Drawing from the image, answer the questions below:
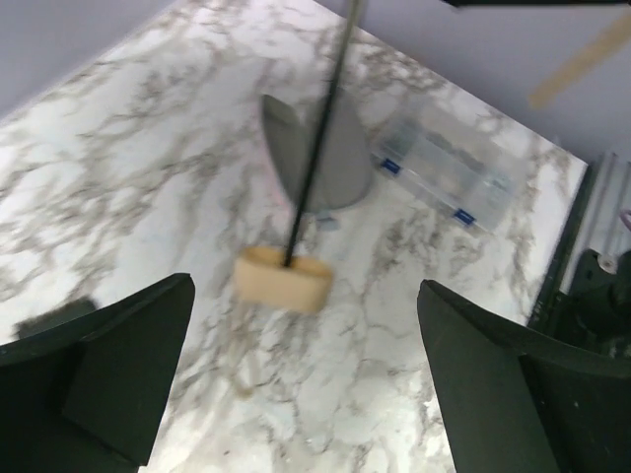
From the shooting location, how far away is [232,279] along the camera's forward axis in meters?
0.462

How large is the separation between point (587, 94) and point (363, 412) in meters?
0.593

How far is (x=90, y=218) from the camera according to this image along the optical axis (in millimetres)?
463

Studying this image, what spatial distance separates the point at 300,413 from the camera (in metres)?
0.414

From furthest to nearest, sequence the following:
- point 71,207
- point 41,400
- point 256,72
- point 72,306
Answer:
point 256,72 → point 71,207 → point 72,306 → point 41,400

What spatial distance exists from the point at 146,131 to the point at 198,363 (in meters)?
0.321

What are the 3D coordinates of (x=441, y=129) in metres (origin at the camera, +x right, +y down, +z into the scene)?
(0.193, -0.175, 0.602)

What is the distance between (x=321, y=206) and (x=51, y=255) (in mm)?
328

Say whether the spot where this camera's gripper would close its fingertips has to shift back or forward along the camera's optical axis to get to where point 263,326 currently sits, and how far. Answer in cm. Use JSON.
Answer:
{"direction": "forward", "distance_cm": 29.6}

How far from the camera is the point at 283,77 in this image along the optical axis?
607 mm

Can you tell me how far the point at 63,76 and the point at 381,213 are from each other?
0.488 m

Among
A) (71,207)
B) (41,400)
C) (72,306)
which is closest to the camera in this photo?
(41,400)

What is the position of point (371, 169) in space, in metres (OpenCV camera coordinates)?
(0.077, -0.103, 0.560)

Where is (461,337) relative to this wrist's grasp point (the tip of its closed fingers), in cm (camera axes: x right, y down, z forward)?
(4.4, 0.7, -4.7)

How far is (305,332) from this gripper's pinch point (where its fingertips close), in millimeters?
313

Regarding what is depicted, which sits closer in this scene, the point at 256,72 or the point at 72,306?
the point at 72,306

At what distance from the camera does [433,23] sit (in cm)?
64.2

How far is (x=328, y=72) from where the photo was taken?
628mm

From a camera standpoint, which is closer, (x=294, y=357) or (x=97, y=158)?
(x=294, y=357)

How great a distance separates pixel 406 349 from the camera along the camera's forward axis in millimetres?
462

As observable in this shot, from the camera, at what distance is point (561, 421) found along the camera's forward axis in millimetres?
60

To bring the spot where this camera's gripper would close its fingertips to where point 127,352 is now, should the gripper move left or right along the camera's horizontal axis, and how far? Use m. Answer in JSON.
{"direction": "left", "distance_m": 0.043}

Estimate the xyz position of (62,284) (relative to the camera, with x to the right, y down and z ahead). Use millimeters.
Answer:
(-286, 48, 427)

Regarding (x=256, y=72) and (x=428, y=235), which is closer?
(x=428, y=235)

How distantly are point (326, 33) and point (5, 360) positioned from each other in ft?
2.336

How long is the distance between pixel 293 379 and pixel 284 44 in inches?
20.67

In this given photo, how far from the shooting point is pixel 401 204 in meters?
0.545
